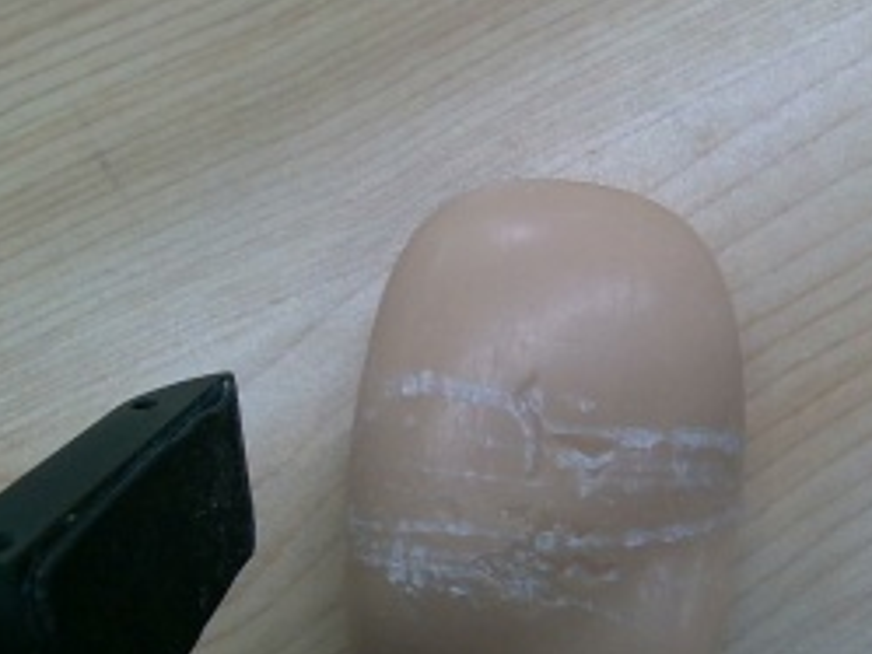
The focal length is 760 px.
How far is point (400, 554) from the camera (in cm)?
10.3
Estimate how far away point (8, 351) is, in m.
0.129
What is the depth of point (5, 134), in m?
0.130
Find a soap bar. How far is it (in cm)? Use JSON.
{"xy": [548, 452], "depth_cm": 10.2}
